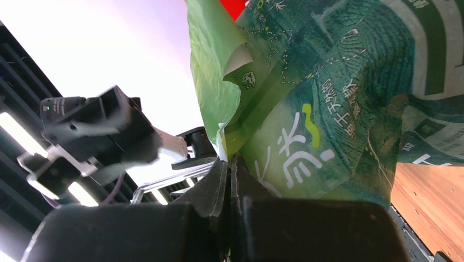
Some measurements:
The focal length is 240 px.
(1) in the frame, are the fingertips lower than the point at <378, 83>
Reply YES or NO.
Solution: YES
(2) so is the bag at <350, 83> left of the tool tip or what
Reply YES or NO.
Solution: NO
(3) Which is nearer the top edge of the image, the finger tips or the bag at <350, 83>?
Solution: the bag at <350, 83>
